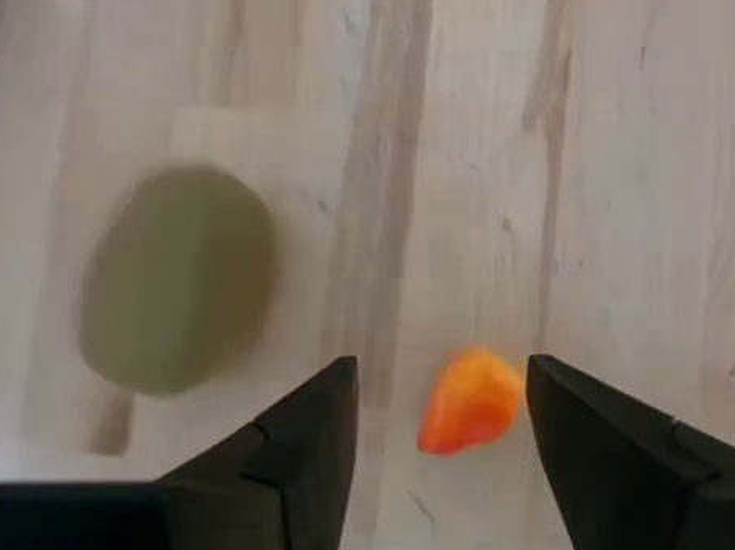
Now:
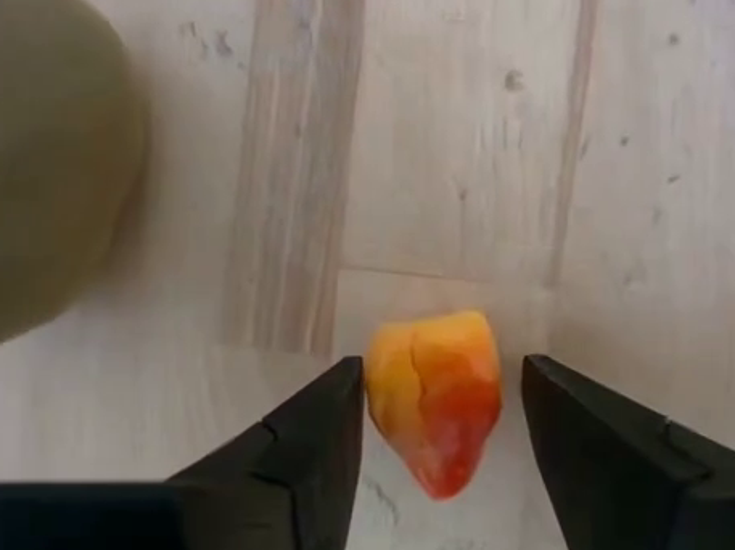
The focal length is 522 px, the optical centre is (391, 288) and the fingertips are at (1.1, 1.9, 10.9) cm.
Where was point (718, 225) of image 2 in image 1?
[646, 319]
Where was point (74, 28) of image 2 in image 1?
[233, 196]
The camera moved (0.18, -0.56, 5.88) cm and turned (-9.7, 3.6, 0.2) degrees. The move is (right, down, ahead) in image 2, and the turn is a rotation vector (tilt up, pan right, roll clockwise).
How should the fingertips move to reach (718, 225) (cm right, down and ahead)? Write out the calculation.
Match in image 1: (646, 319)
Lens distortion: small
Without the rotation = (646, 319) rotated by (9.7, -3.6, -0.2) degrees = (607, 230)
Shift in x = 607 − 718 = -111 px
Pixels from centre = 607 − 391 = 216 px
Depth = (focal length × move right − pixels from centre × move ahead) / shift = (522 × 0.18 − 216 × 5.88) / (-111) = (93.96 − 1270.08) / (-111) = -1176.12 / (-111) = 10.6 cm
Right of the camera = (x − centre x) × depth / focal length = (718 − 391) × 10.6 / 522 = 6.6 cm
Down from the camera = (y − centre y) × depth / focal length = (225 − 288) × 10.6 / 522 = -1.3 cm
Offset = (right, down, depth) − fingertips = (6.6, -1.3, 10.6) − (1.1, 1.9, 10.9) = (5.5, -3.2, -0.3) cm
Would closing now pinch that exact spot? no
